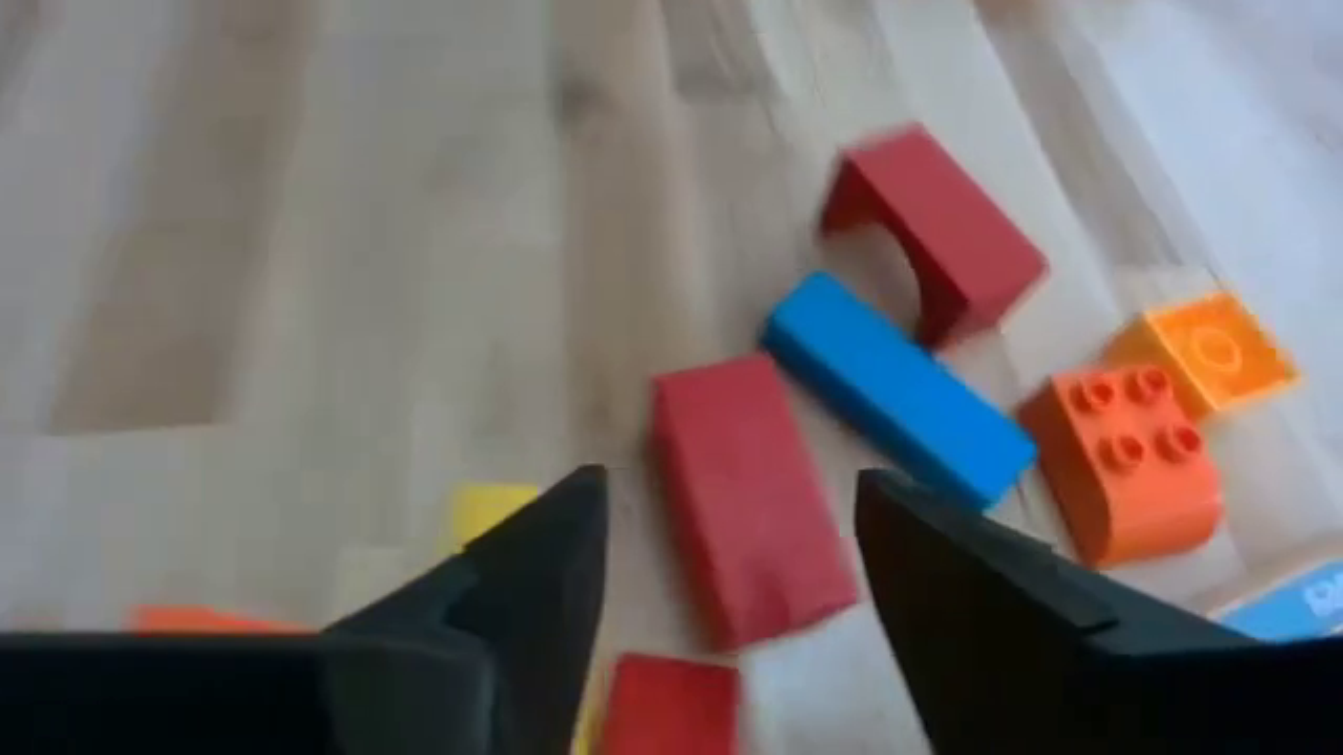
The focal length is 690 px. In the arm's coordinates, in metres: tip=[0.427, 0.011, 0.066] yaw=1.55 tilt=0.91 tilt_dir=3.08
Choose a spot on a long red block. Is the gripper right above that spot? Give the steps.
Long red block: pixel (743, 498)
Where the gripper would land: (722, 562)
Offset right in the image ≈ 0.005 m
Offset up in the image ≈ 0.013 m
Image right, in the arm's axes = (cos(yaw), sin(yaw)) = (cos(1.55), sin(1.55)) = (0.021, 1.000)
Image up, in the arm's axes = (-sin(yaw), cos(yaw)) = (-1.000, 0.021)
Move = offset right × image right + offset up × image up = 0.005 × (0.021, 1.000) + 0.013 × (-1.000, 0.021) = (-0.013, 0.005) m
New position = tip + move = (0.427, 0.011) + (-0.013, 0.005) = (0.414, 0.016) m
Distance to move = √((-0.013)² + 0.005²) = 0.014 m
Lined up (within 0.02 m)? 0.014 < 0.02, so yes
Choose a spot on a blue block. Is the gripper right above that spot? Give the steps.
Blue block: pixel (888, 386)
Where the gripper would land: (722, 562)
Offset right in the image ≈ 0.046 m
Offset up in the image ≈ 0.050 m
Image right, in the arm's axes = (cos(yaw), sin(yaw)) = (cos(1.55), sin(1.55)) = (0.021, 1.000)
Image up, in the arm's axes = (-sin(yaw), cos(yaw)) = (-1.000, 0.021)
Move = offset right × image right + offset up × image up = 0.046 × (0.021, 1.000) + 0.050 × (-1.000, 0.021) = (-0.049, 0.047) m
New position = tip + move = (0.427, 0.011) + (-0.049, 0.047) = (0.378, 0.058) m
Distance to move = √((-0.049)² + 0.047²) = 0.068 m
Lined up (within 0.02 m)? 0.068 ≥ 0.02, so no
